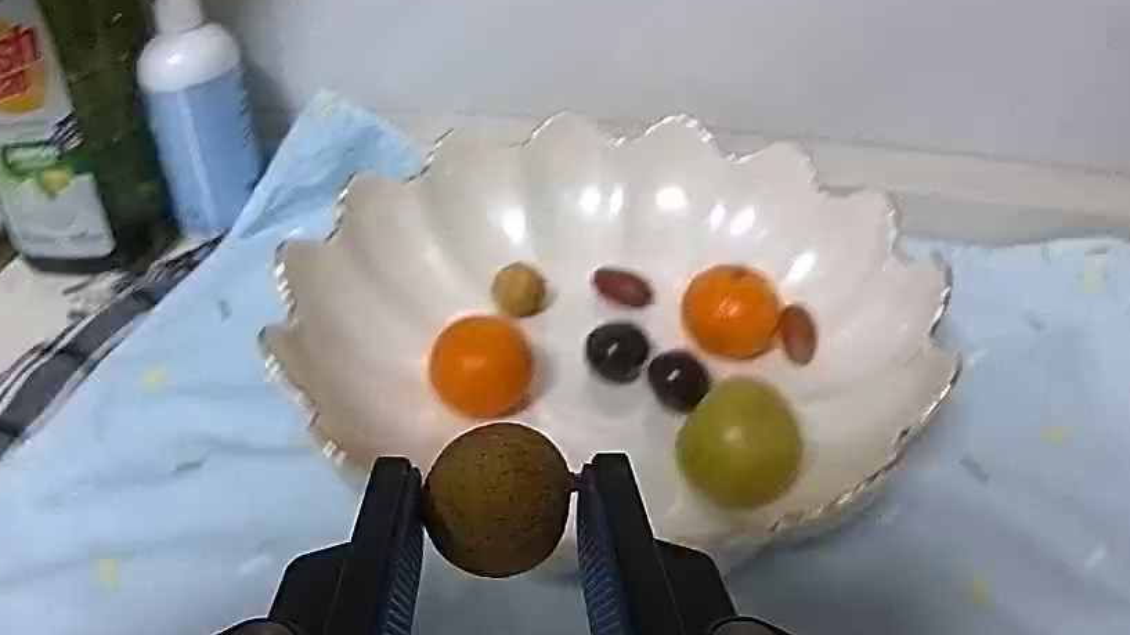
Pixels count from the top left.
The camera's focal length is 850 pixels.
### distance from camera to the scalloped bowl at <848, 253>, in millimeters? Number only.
380

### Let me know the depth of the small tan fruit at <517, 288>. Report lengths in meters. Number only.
0.412

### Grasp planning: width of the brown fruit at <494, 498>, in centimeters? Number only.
2.1

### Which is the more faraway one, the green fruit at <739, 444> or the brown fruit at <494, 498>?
green fruit

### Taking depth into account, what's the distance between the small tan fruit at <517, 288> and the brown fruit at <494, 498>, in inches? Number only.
11.7

